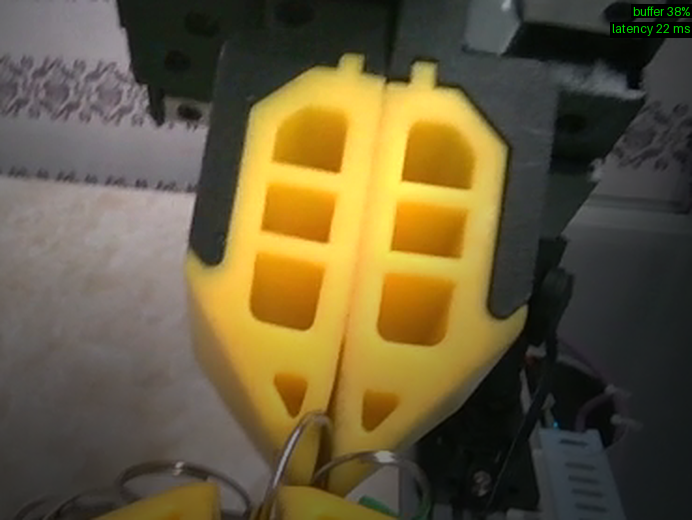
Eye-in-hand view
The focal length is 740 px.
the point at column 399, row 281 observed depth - 4 in
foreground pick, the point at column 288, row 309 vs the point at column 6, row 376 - The point at column 288, row 309
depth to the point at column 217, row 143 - 4 in
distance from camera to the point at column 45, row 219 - 26 in
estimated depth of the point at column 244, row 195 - 4 in
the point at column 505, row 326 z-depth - 4 in
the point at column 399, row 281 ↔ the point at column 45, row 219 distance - 25 in
